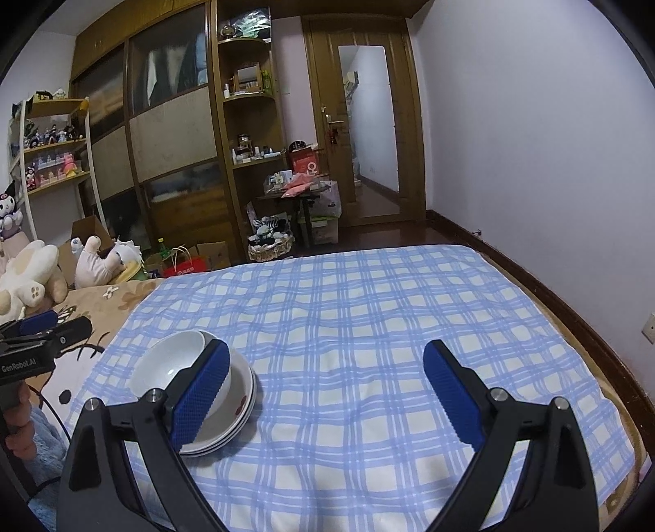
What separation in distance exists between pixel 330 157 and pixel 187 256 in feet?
4.46

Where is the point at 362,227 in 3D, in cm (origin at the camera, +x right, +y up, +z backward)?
(32.1, 38.5, -218.9)

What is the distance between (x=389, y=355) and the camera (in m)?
0.32

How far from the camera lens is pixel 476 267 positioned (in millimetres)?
501

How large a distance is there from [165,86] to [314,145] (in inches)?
48.29

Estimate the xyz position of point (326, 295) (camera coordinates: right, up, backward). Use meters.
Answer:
(0.000, -0.046, -0.477)

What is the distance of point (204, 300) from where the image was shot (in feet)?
1.68

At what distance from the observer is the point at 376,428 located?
0.23 metres

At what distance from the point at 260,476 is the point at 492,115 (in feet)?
5.65

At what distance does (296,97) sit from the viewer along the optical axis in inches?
65.40

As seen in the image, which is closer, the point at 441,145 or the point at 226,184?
the point at 226,184

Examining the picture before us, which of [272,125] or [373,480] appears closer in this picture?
[373,480]

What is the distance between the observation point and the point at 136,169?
1.25 metres

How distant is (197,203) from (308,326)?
1.49 m

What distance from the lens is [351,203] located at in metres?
2.12

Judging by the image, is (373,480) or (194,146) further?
(194,146)

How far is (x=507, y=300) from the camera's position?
1.257ft

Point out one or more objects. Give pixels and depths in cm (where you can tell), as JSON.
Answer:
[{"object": "wall", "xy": [552, 164]}, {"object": "bowl", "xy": [172, 365], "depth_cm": 26.4}]
